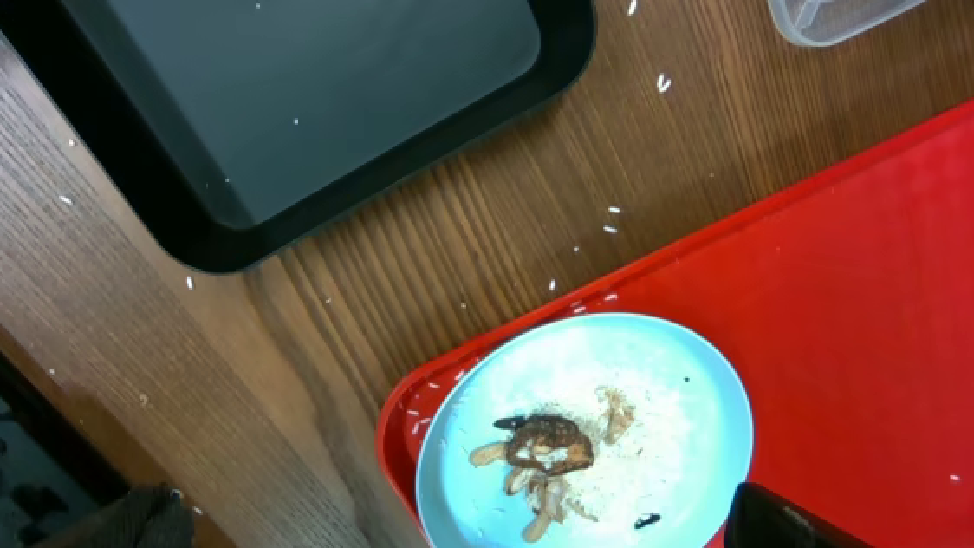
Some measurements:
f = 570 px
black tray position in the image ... [354, 87]
